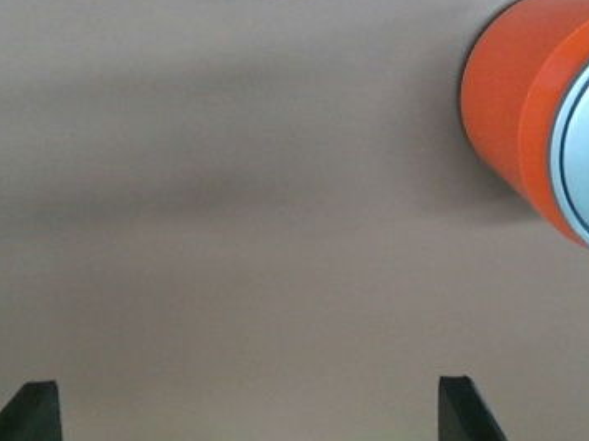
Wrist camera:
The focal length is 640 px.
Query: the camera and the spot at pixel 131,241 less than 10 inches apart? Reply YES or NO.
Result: NO
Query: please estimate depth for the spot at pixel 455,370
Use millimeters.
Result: roughly 686 millimeters
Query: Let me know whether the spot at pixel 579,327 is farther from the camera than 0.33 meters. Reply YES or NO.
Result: YES
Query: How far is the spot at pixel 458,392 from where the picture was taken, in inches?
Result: roughly 5.6 inches
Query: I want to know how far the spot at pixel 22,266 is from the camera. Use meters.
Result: roughly 0.649 meters
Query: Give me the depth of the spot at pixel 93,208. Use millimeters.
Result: roughly 625 millimeters
